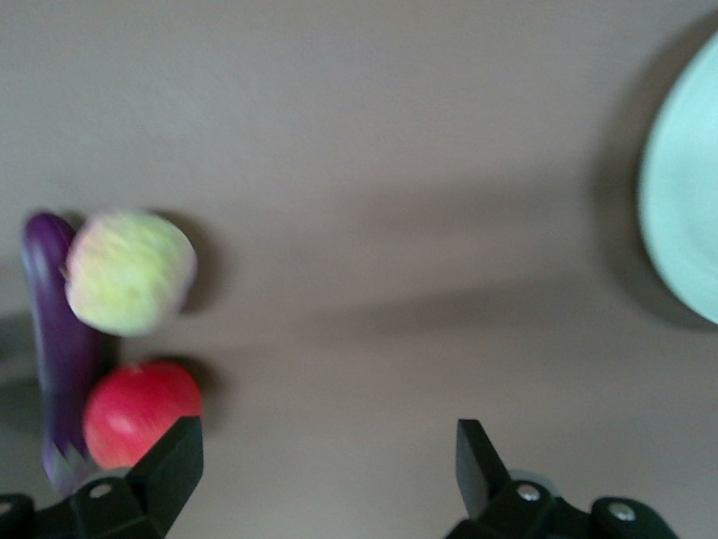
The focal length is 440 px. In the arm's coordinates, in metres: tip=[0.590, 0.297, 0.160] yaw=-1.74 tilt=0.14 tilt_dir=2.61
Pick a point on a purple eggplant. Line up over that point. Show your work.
Purple eggplant: pixel (68, 347)
Going straight down, the gripper lands at: (355, 298)
Offset right in the picture ≈ -0.198 m
Offset up in the picture ≈ -0.026 m
Picture right, in the arm's axes = (cos(yaw), sin(yaw)) = (cos(-1.74), sin(-1.74)) = (-0.168, -0.986)
Picture up, in the arm's axes = (-sin(yaw), cos(yaw)) = (0.986, -0.168)
Move = offset right × picture right + offset up × picture up = -0.198 × (-0.168, -0.986) + (-0.026) × (0.986, -0.168) = (0.008, 0.200) m
New position = tip + move = (0.590, 0.297) + (0.008, 0.200) = (0.598, 0.497) m
Length of the move = √(0.008² + 0.200²) = 0.200 m
Already lined up (within 0.02 m)? 0.200 ≥ 0.02, so no
